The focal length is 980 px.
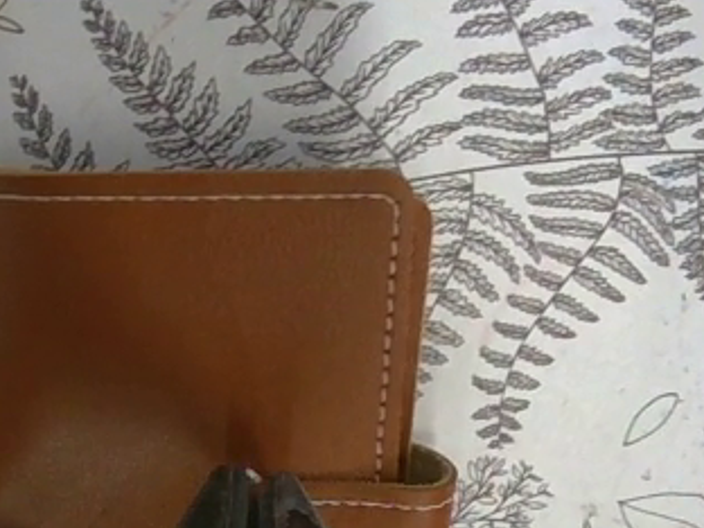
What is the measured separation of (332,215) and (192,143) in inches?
1.16

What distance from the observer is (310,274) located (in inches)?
5.85

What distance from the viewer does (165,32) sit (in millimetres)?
158

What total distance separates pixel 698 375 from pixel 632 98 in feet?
0.167

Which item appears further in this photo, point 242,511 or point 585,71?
point 585,71

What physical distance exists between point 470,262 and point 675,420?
0.161 feet

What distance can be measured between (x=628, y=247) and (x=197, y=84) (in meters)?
0.078

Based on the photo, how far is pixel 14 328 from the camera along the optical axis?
14.4cm

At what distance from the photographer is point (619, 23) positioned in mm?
168

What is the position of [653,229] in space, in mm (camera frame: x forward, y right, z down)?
(175, 51, -6)

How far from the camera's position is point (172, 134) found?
160mm

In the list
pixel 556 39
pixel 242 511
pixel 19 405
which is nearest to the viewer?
pixel 242 511

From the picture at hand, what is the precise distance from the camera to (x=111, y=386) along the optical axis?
0.486ft

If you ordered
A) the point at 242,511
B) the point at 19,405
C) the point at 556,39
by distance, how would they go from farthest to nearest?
the point at 556,39 > the point at 19,405 > the point at 242,511

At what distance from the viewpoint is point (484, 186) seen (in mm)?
169

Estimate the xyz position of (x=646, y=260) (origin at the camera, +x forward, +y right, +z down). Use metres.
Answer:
(0.175, 0.050, 0.000)

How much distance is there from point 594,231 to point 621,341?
2.1 centimetres

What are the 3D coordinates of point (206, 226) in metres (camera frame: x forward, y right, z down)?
(0.145, -0.022, -0.005)

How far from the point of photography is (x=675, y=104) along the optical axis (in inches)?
6.76

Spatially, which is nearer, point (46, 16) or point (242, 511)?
point (242, 511)

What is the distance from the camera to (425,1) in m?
0.163

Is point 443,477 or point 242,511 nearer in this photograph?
point 242,511

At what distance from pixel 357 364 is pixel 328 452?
0.62 inches
